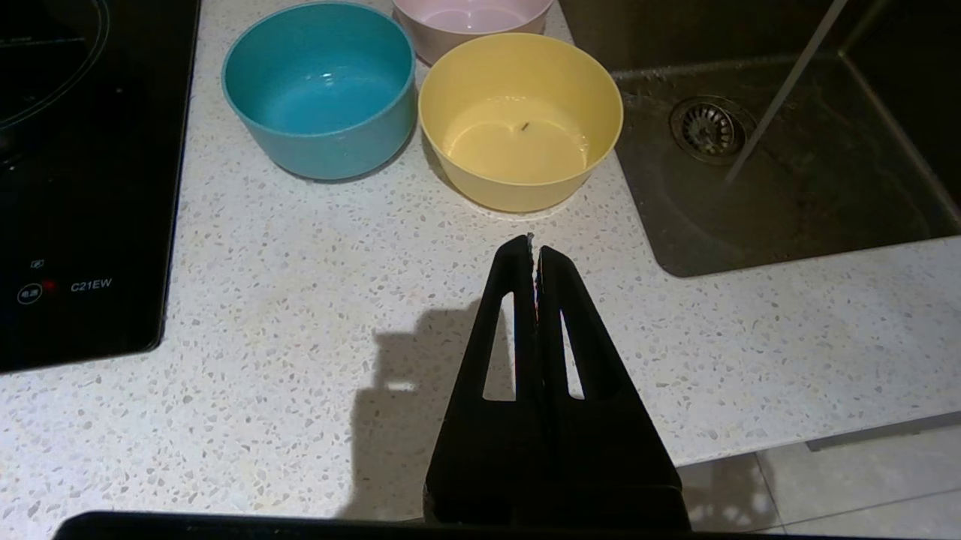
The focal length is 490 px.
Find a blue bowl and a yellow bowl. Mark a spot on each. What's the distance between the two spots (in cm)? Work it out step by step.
Blue bowl: pixel (318, 64), depth ≈ 33.9 cm
Yellow bowl: pixel (522, 107), depth ≈ 34.5 cm
Offset across the image ≈ 14.5 cm
Depth offset = 34.5 - 33.9 = 0.6 cm
Straight-line distance = sqrt(offset across the image^2 + depth offset^2) = sqrt(14.5^2 + 0.6^2) = 14.5 cm
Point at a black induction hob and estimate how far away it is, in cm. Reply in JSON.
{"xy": [94, 53], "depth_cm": 35.6}
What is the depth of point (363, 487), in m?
0.242
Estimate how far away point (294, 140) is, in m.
0.272
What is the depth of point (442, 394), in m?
0.267
